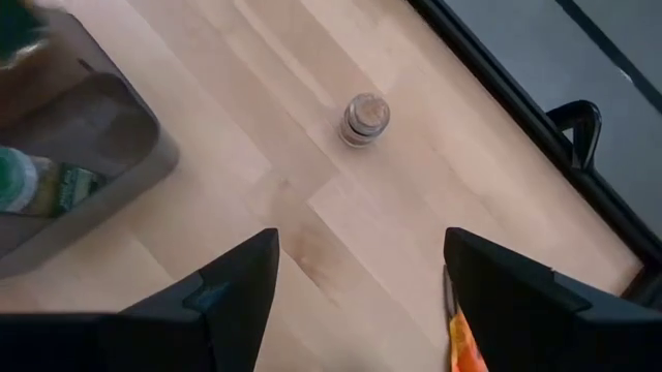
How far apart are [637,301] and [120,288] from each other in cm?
55.1

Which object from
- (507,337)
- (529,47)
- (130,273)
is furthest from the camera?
(529,47)

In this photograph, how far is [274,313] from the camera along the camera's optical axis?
32.7 centimetres

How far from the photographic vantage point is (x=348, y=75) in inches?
14.61

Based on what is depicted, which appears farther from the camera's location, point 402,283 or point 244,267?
point 402,283

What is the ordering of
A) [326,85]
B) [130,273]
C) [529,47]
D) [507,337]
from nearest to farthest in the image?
[507,337] → [130,273] → [326,85] → [529,47]

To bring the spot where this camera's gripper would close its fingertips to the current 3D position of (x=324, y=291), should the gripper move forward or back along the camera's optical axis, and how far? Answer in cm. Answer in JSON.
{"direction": "forward", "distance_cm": 22.8}

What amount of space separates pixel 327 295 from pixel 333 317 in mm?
23

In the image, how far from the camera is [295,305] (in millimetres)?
331

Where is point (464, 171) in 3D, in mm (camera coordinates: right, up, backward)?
(150, 18, -377)

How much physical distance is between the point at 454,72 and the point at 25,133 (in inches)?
17.52

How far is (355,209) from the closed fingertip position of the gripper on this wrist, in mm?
244

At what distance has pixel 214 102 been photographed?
1.133 feet

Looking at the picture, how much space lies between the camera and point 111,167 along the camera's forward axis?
0.322 meters

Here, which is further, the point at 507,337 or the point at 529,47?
the point at 529,47

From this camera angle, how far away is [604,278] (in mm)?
385

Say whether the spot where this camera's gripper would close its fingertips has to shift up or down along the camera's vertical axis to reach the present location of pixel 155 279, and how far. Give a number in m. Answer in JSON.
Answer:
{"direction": "down", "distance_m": 0.068}

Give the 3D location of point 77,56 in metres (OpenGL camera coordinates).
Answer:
(-0.249, 0.128, -0.327)

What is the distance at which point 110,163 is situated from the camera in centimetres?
32.2

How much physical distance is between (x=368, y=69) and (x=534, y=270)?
335 mm

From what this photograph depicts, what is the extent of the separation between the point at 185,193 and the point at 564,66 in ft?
5.907

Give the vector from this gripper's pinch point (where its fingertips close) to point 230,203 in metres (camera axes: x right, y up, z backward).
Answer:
(-0.111, 0.003, -0.225)

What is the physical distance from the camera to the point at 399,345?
34.1 cm

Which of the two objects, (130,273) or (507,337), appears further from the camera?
(130,273)

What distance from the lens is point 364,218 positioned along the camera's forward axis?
35.3 cm

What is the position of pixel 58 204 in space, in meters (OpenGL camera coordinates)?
(-0.197, -0.012, -0.241)

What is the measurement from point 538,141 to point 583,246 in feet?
0.435
